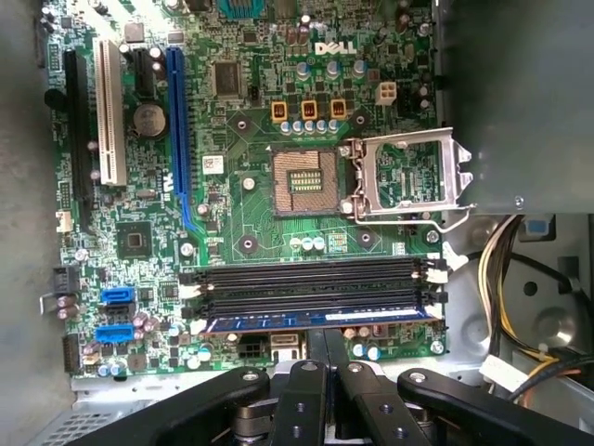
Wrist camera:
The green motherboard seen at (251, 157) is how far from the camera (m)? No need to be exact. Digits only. 0.23
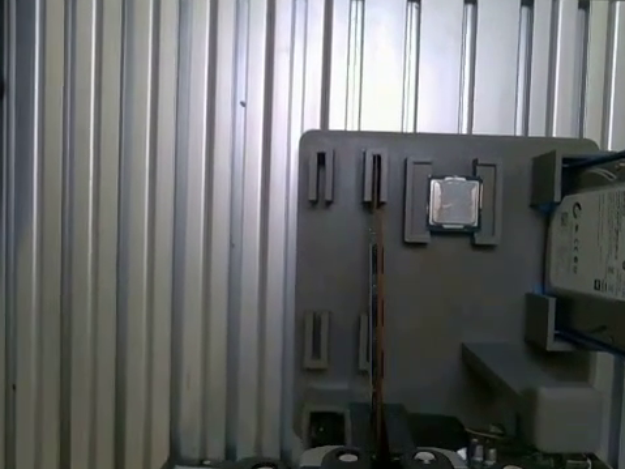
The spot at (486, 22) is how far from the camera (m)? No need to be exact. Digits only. 0.36
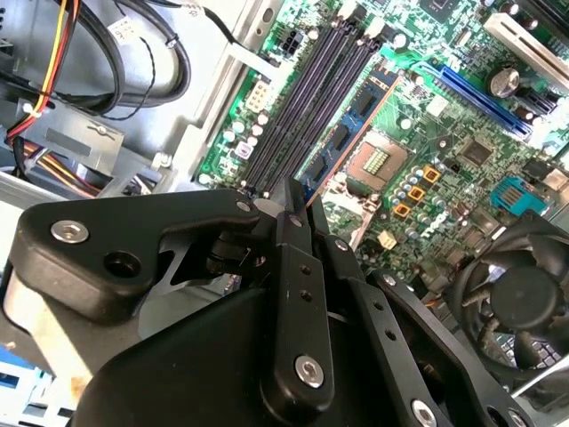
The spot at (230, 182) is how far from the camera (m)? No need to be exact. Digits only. 0.28
